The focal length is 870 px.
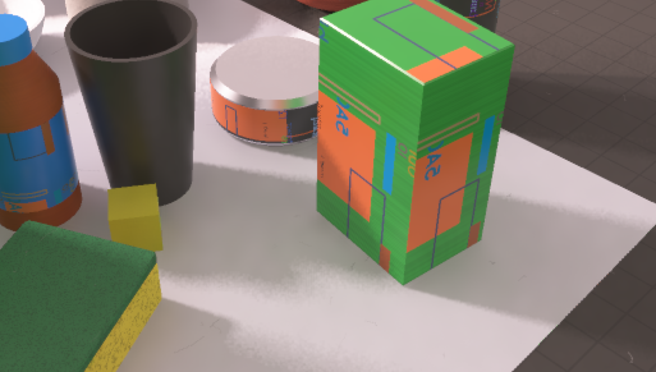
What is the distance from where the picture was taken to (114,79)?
433mm

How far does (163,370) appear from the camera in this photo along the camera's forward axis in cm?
41.1

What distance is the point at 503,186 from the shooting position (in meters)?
0.52

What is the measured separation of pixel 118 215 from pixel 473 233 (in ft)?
0.62

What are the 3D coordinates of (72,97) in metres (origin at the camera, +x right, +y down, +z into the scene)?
(-0.173, -0.060, 0.584)

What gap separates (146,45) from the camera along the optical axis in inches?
19.33

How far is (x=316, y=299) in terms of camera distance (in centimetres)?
44.8

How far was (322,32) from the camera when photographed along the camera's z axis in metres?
0.42

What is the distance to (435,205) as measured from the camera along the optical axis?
1.425 feet

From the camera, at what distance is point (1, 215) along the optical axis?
47.8cm

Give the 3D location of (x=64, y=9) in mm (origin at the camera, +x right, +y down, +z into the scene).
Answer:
(-208, -139, 679)

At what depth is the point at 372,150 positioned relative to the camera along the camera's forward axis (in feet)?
1.41

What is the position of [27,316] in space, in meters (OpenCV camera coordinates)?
(-0.135, 0.059, 0.392)
